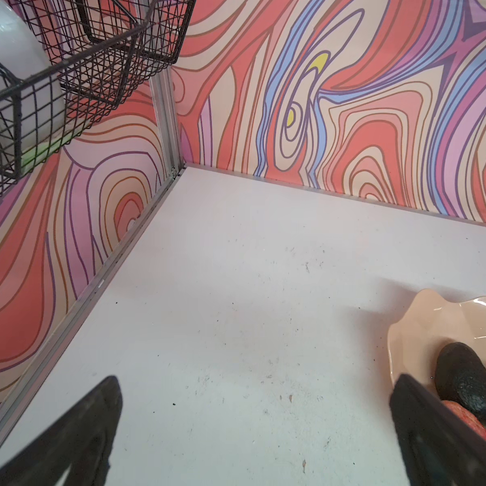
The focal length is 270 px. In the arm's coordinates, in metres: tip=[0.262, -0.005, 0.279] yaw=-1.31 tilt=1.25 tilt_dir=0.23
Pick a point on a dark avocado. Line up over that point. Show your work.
Dark avocado: pixel (463, 380)
Going straight down, the gripper lands: below the image
Gap right in the image ~ 0.276 m
Gap up in the image ~ 0.087 m
Image right, in the arm's axes = (cos(yaw), sin(yaw)) = (cos(-1.31), sin(-1.31)) = (0.258, -0.966)
Image up, in the arm's axes = (-sin(yaw), cos(yaw)) = (0.966, 0.258)
Move = gap right * image right + gap up * image up = 0.276 * (0.258, -0.966) + 0.087 * (0.966, 0.258) = (0.155, -0.244) m
Goal = tip + move = (0.262, -0.005) + (0.155, -0.244) = (0.417, -0.249) m
Distance to move = sqrt(0.155**2 + (-0.244)**2) = 0.289 m
Lined up already (within 0.02 m)? 0.289 >= 0.02, so no
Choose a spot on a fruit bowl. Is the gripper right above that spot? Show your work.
Fruit bowl: pixel (477, 322)
Going straight down, the gripper lands: below the image
Gap right in the image ~ 0.339 m
Gap up in the image ~ 0.160 m
Image right, in the arm's axes = (cos(yaw), sin(yaw)) = (cos(-1.31), sin(-1.31)) = (0.258, -0.966)
Image up, in the arm's axes = (-sin(yaw), cos(yaw)) = (0.966, 0.258)
Move = gap right * image right + gap up * image up = 0.339 * (0.258, -0.966) + 0.160 * (0.966, 0.258) = (0.242, -0.286) m
Goal = tip + move = (0.262, -0.005) + (0.242, -0.286) = (0.504, -0.291) m
Distance to move = sqrt(0.242**2 + (-0.286)**2) = 0.375 m
Lined up (within 0.02 m)? 0.375 >= 0.02, so no
